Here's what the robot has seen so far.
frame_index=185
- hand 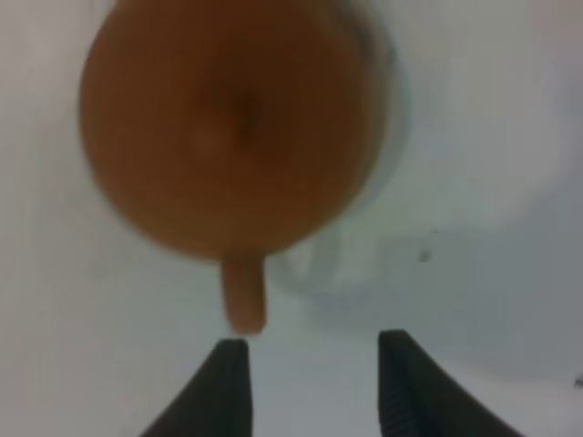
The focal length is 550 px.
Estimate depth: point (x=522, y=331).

239 millimetres

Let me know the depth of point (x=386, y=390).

104 millimetres

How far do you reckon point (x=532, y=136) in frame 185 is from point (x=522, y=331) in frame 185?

84 millimetres

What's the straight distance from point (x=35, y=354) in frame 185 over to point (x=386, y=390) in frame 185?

183 millimetres

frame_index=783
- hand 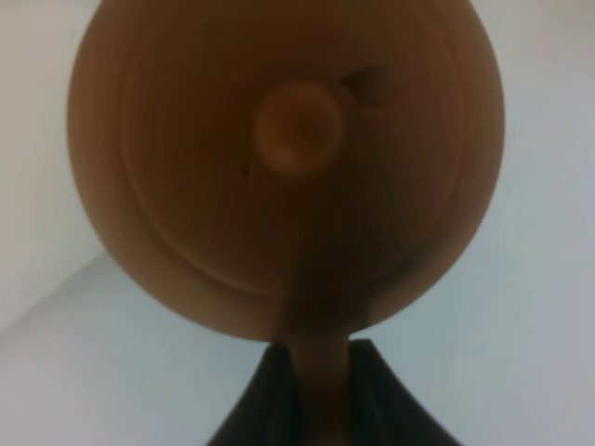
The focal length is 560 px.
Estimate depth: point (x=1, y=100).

234 millimetres

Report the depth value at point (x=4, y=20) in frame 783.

197 millimetres

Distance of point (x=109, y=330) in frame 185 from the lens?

234 millimetres

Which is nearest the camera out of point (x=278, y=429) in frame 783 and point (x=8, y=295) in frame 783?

Point (x=278, y=429) in frame 783

